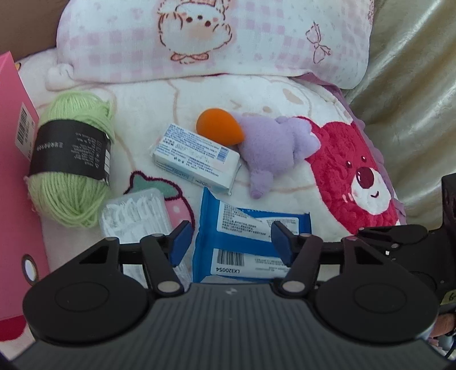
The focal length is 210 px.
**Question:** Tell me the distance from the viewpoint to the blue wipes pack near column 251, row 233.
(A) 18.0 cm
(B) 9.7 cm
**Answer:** (A) 18.0 cm

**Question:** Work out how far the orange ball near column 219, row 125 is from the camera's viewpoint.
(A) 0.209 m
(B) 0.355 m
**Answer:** (A) 0.209 m

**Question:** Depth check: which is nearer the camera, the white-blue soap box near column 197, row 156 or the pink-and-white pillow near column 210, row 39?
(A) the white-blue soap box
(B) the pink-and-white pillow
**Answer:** (A) the white-blue soap box

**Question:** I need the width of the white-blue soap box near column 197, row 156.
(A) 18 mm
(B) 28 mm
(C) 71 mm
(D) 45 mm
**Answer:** (D) 45 mm

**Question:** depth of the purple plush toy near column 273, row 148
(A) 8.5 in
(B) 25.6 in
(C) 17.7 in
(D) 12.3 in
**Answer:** (A) 8.5 in

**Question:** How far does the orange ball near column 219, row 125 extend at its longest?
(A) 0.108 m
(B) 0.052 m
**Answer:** (B) 0.052 m

